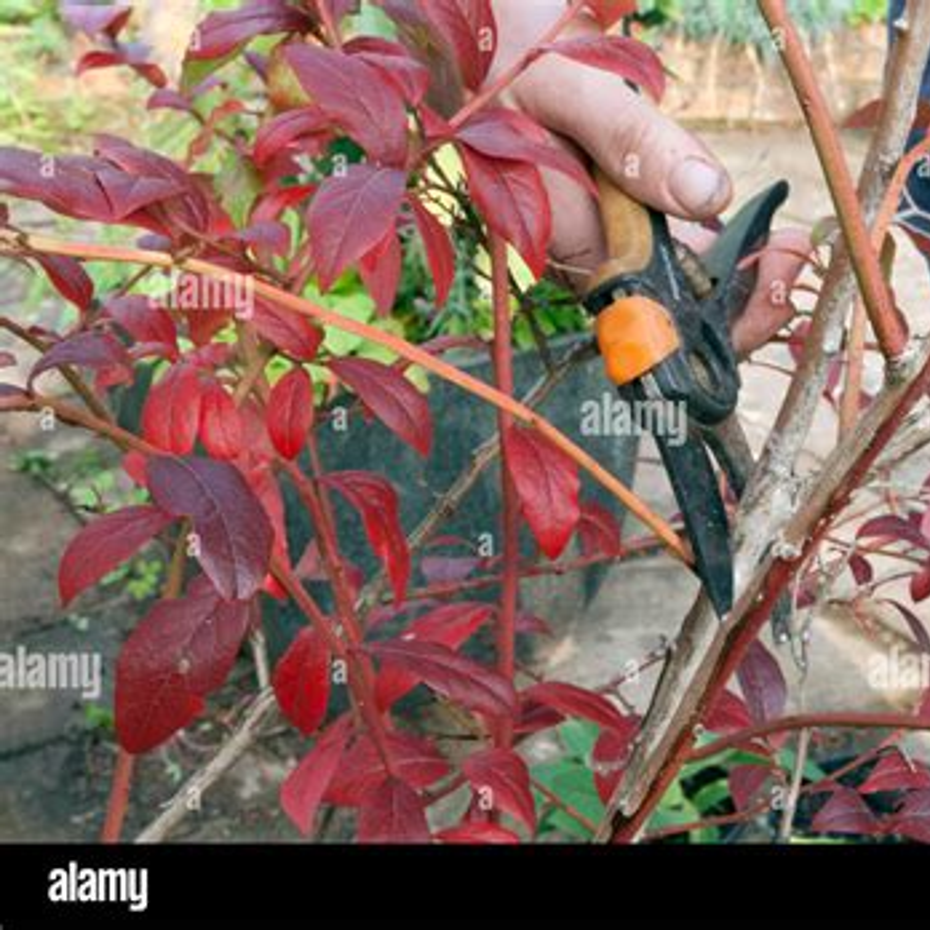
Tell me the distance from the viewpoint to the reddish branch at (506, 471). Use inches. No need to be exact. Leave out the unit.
29
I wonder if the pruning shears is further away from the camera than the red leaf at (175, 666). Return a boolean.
True
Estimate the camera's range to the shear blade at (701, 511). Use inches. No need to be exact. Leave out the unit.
29
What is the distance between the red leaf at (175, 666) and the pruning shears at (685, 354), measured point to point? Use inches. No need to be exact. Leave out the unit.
8
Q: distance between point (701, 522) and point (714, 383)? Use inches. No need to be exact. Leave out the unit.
2
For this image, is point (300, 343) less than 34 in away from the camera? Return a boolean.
True
